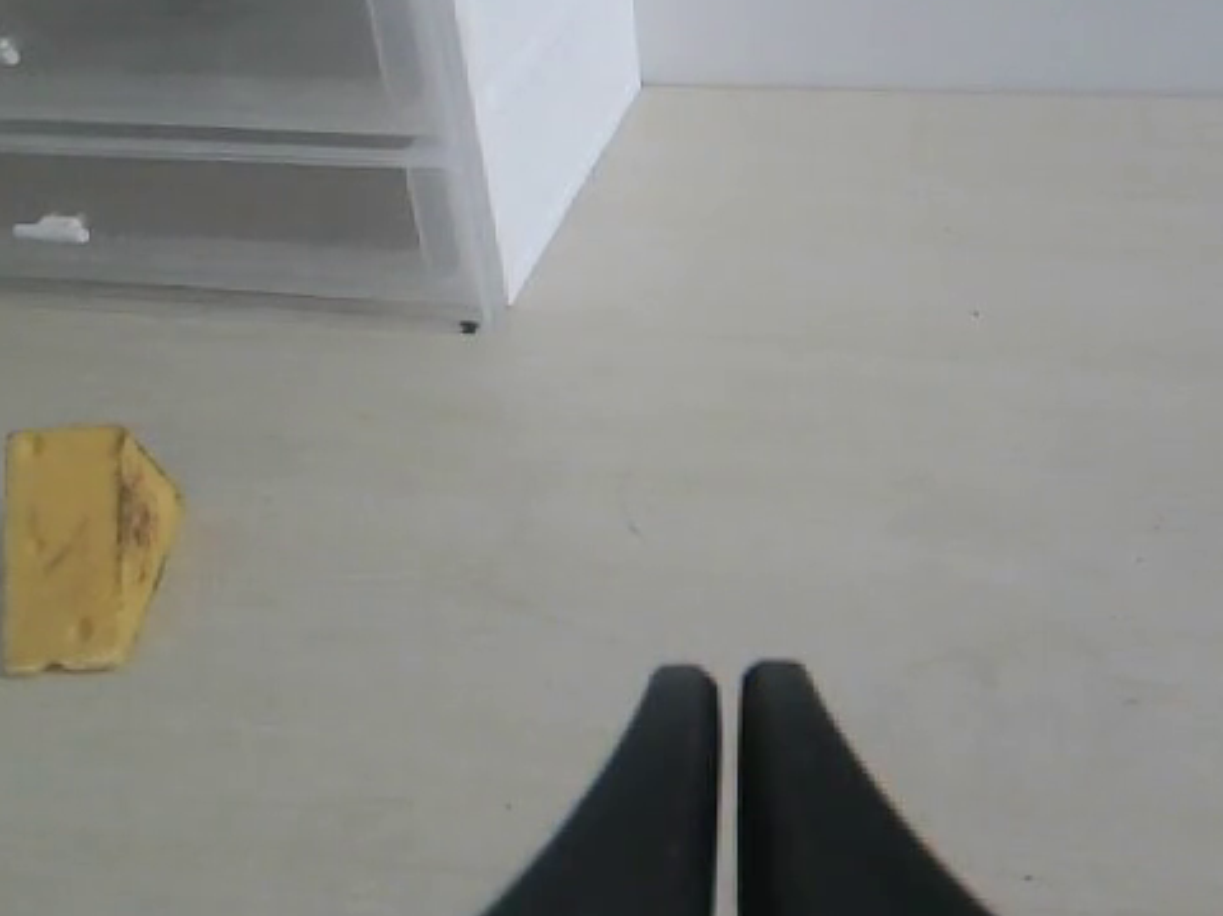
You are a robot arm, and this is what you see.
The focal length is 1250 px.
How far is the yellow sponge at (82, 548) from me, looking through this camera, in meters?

Approximately 0.366 meters

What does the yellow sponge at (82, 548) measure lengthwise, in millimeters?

Approximately 72 millimeters

